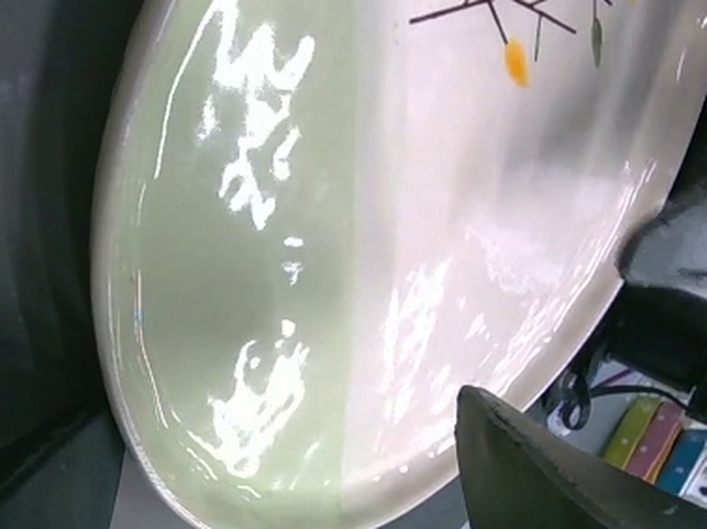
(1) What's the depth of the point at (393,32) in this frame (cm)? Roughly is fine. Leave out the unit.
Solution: 14
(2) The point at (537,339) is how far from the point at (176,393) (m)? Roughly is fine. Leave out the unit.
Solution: 0.15
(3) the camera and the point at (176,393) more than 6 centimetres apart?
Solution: yes
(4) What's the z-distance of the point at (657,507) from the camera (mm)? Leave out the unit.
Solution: 87
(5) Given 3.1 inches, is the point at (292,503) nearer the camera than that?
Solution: no
